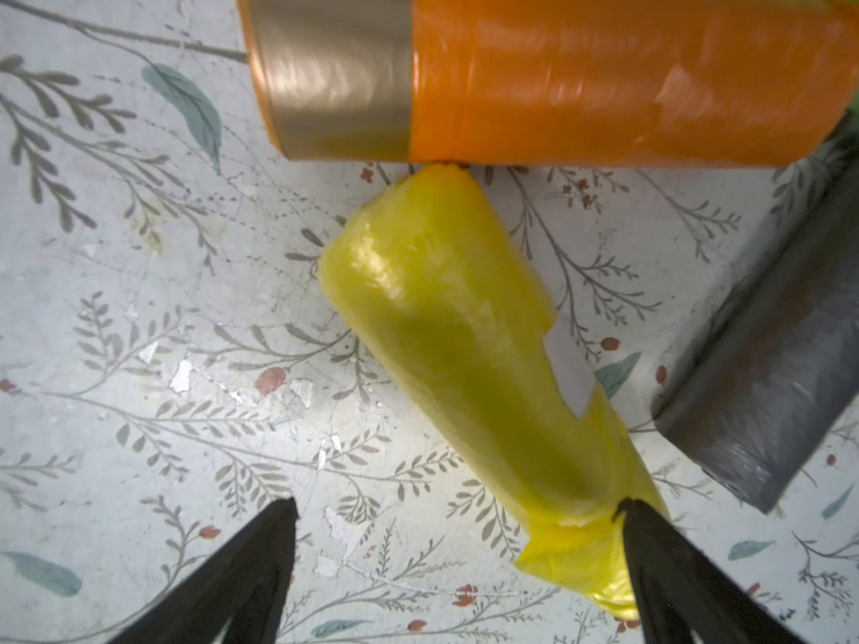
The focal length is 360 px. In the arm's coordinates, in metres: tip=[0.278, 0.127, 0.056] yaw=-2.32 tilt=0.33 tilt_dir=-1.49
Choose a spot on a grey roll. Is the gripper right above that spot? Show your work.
Grey roll: pixel (829, 334)
Going straight down, the gripper lands at: (437, 426)
Gap right in the picture ≈ 0.138 m
Gap up in the picture ≈ 0.037 m
Picture right, in the arm's axes = (cos(yaw), sin(yaw)) = (cos(-2.32), sin(-2.32)) = (-0.681, -0.732)
Picture up, in the arm's axes = (-sin(yaw), cos(yaw)) = (0.732, -0.681)
Move = gap right × picture right + gap up × picture up = 0.138 × (-0.681, -0.732) + 0.037 × (0.732, -0.681) = (-0.067, -0.126) m
Goal = tip + move = (0.278, 0.127) + (-0.067, -0.126) = (0.211, 0.001) m
Distance to move = √((-0.067)² + (-0.126)²) = 0.143 m
Lined up (within 0.02 m)? 0.143 ≥ 0.02, so no
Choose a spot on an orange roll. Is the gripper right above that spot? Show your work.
Orange roll: pixel (577, 84)
Going straight down, the gripper lands at: (437, 426)
Gap right in the picture ≈ 0.024 m
Gap up in the picture ≈ 0.099 m
Picture right, in the arm's axes = (cos(yaw), sin(yaw)) = (cos(-2.32), sin(-2.32)) = (-0.681, -0.732)
Picture up, in the arm's axes = (-sin(yaw), cos(yaw)) = (0.732, -0.681)
Move = gap right × picture right + gap up × picture up = 0.024 × (-0.681, -0.732) + 0.099 × (0.732, -0.681) = (0.056, -0.085) m
Goal = tip + move = (0.278, 0.127) + (0.056, -0.085) = (0.334, 0.042) m
Distance to move = √(0.056² + (-0.085)²) = 0.102 m
Lined up (within 0.02 m)? 0.102 ≥ 0.02, so no
